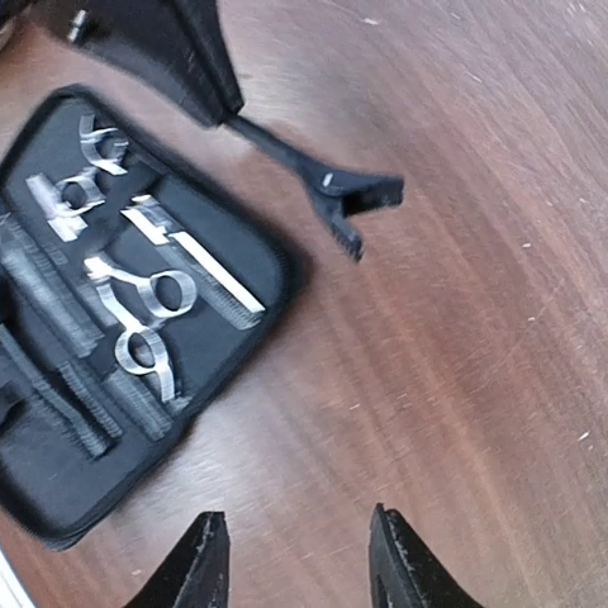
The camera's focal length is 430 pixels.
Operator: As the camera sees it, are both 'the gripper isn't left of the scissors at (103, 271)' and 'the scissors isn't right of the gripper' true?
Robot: yes
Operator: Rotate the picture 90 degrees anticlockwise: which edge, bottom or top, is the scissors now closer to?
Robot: bottom
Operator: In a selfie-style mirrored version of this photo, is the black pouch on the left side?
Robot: no
